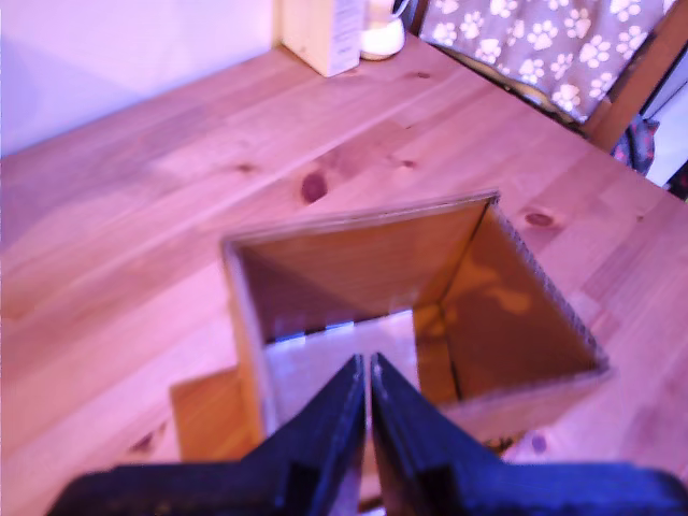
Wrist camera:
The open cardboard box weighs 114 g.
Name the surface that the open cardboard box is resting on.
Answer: A wooden surface, like a tabletop.
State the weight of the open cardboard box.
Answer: 114 g
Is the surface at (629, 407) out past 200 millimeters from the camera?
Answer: yes
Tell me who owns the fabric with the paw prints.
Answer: I can't tell from the photo.
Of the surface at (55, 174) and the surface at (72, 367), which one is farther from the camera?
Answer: My answer is the surface at (55, 174).
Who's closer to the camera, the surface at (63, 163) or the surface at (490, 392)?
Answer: It looks like the surface at (490, 392) is nearer.
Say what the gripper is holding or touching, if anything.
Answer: The gripper doesn't appear to be holding anything.
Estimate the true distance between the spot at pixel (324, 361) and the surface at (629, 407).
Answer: Roughly 250 millimeters in a straight line.
